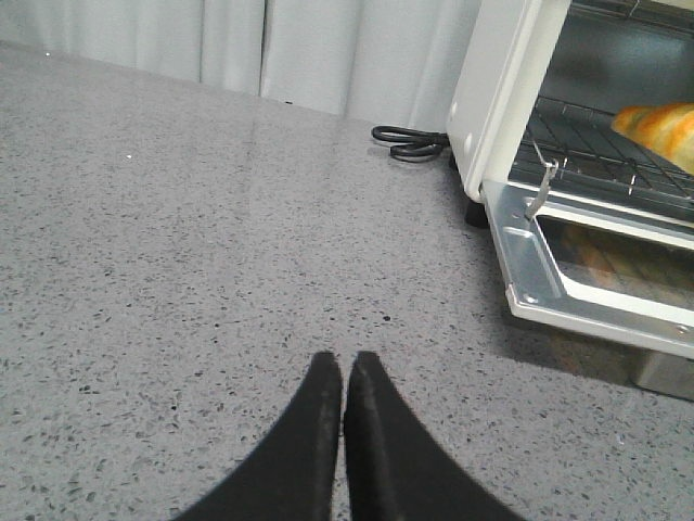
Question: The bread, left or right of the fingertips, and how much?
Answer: right 22.9 centimeters

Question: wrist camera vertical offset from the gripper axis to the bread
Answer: up 1.0 centimeters

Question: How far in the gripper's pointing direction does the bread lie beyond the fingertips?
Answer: ~28.5 centimeters

